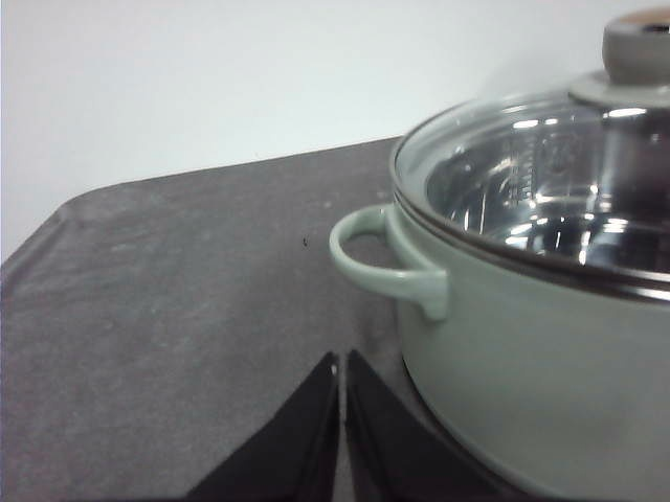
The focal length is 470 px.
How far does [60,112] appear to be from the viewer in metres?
0.680

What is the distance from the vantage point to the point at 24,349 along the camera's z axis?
39.7 cm

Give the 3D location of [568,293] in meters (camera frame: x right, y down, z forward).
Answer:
(0.070, 0.014, 0.152)

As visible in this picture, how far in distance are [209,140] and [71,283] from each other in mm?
321

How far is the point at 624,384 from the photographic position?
0.153m

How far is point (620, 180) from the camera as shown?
1.103 ft

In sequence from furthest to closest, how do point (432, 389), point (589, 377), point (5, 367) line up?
1. point (5, 367)
2. point (432, 389)
3. point (589, 377)

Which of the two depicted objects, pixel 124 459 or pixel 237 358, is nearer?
pixel 124 459

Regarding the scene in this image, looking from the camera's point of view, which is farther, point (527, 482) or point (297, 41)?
point (297, 41)

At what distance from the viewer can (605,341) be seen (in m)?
0.150

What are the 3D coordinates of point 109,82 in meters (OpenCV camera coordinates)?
(-0.335, -0.236, 0.669)

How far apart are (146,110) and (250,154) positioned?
15.8 centimetres

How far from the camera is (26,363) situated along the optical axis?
380mm

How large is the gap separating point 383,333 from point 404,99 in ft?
1.570

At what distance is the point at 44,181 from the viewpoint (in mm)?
719

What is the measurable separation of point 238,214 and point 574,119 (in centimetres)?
38.5

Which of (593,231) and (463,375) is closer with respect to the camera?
(463,375)

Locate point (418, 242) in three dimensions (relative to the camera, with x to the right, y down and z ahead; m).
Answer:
(0.030, -0.004, 0.206)

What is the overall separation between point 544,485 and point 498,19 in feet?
2.169

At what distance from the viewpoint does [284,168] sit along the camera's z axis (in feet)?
2.284

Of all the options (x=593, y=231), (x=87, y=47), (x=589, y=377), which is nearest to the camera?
(x=589, y=377)

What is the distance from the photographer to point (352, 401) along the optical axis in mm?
101

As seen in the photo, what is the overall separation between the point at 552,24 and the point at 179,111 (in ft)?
1.827
